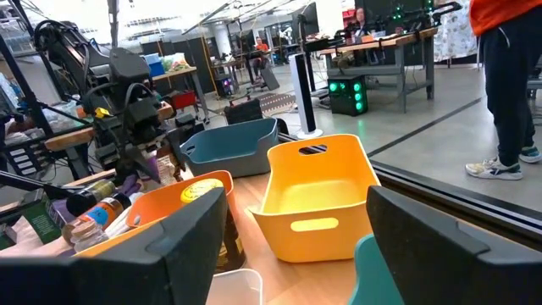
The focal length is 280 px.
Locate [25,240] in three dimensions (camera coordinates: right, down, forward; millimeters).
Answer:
(-432, 153, 485)

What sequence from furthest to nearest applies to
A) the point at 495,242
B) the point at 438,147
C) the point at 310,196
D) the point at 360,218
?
the point at 438,147
the point at 310,196
the point at 360,218
the point at 495,242

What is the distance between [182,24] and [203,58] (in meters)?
0.670

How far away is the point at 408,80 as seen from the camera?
372.8 centimetres

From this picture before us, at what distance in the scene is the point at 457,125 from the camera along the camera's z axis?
265.0 centimetres

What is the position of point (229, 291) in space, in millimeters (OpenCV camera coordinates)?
(-35, 120, 240)

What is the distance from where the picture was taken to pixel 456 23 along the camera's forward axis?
456.0 centimetres

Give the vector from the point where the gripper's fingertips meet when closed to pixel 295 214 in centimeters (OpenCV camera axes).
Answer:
(1.4, 4.2, 16.5)

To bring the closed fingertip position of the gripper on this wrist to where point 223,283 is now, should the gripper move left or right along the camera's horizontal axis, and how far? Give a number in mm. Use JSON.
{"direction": "left", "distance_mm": 50}

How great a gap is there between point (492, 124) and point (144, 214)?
10.062 ft

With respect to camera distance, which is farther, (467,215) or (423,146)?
(423,146)

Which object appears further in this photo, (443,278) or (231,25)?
(231,25)

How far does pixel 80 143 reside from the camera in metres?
1.748

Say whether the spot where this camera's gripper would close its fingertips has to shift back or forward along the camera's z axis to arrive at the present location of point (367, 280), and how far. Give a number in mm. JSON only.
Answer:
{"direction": "forward", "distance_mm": 94}

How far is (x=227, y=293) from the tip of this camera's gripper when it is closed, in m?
0.174

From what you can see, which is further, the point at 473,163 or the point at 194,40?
the point at 194,40

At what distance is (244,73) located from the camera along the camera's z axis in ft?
18.720

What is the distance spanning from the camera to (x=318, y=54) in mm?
4025

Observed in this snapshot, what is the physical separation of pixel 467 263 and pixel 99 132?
708mm

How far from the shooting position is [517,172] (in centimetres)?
171.6

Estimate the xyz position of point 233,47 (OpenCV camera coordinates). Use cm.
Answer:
(-70.3, -201.8, 527.4)

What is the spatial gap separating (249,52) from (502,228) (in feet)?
17.661

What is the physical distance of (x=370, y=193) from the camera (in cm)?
10.7

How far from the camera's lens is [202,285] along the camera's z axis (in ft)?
0.264

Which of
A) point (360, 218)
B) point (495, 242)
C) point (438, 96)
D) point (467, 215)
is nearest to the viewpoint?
point (495, 242)

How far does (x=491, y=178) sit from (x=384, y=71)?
1983 mm

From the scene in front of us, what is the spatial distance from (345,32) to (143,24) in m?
3.410
